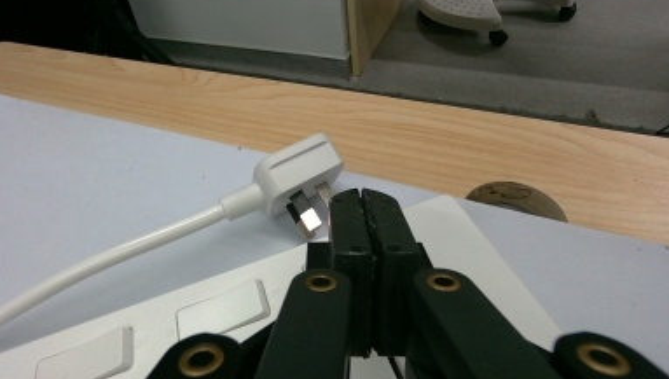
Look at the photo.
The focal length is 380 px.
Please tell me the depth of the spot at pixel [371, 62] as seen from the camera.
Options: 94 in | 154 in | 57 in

57 in

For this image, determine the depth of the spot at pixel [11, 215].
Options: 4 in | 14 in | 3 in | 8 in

8 in

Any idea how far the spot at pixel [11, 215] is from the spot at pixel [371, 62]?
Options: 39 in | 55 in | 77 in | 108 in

55 in

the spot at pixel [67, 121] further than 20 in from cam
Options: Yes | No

No

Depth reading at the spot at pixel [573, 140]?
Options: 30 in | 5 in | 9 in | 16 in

9 in

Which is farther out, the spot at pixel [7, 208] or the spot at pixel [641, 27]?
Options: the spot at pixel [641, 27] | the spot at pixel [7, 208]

the spot at pixel [641, 27]

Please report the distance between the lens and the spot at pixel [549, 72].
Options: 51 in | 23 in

51 in

